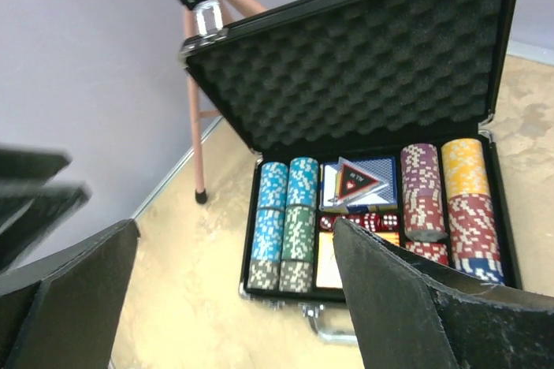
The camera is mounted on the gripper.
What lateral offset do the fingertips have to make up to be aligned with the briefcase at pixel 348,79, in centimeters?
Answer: right by 12 cm
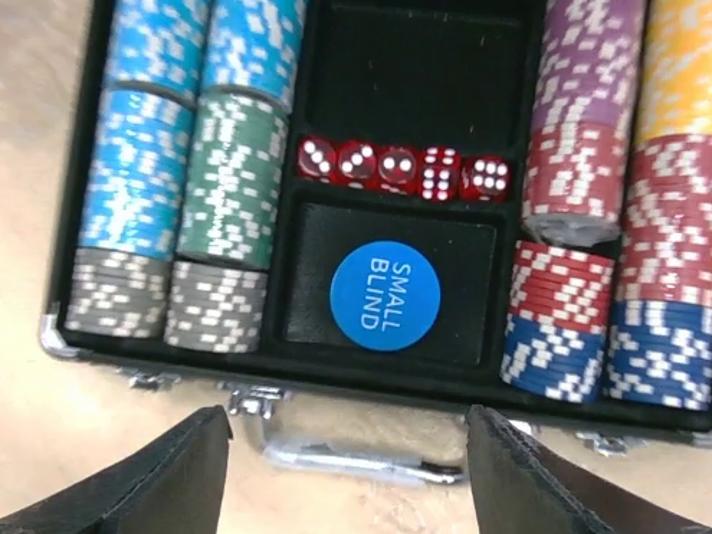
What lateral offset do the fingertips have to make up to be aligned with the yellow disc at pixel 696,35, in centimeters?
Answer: right by 14 cm
